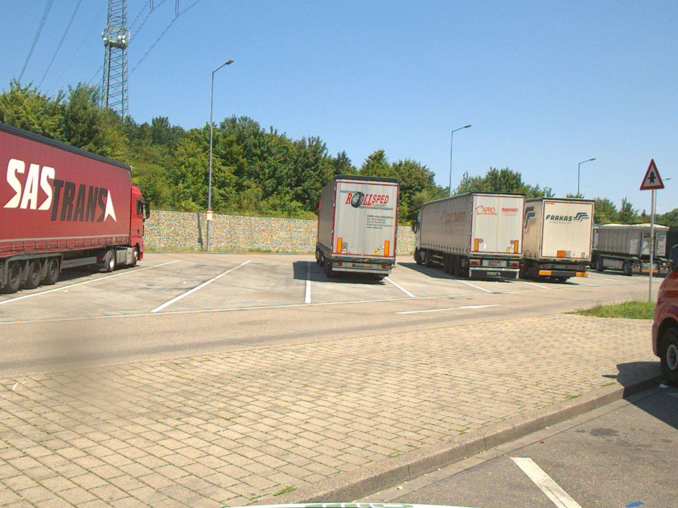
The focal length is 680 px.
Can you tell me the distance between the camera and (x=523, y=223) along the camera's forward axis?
3241 centimetres

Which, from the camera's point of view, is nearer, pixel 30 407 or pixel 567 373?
pixel 30 407

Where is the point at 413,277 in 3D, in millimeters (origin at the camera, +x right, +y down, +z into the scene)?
(3450, 1057, 31631)

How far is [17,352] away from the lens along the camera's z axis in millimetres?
9067

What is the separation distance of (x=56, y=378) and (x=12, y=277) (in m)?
11.8

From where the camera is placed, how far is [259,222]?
52258mm

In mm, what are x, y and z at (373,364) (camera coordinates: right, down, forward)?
(415, 1275, 8300)

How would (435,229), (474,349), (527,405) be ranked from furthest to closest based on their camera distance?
(435,229) → (474,349) → (527,405)

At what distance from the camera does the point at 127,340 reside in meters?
10.5

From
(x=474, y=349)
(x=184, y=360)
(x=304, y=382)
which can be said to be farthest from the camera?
(x=474, y=349)

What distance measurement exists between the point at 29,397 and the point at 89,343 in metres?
4.17

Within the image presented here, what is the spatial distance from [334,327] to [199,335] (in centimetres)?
271

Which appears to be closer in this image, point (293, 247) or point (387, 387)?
point (387, 387)

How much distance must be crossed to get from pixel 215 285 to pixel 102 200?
17.6 ft

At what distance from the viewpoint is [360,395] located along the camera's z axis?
6.62 metres

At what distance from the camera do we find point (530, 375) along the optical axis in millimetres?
7872

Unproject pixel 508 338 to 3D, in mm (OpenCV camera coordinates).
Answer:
(2702, 1284, 11006)

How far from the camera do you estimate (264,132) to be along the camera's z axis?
2255 inches

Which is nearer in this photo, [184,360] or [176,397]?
[176,397]

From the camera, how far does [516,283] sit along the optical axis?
31.1 metres

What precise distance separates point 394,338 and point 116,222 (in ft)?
59.9

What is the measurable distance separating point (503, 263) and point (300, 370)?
1029 inches

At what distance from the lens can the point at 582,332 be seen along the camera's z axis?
477 inches
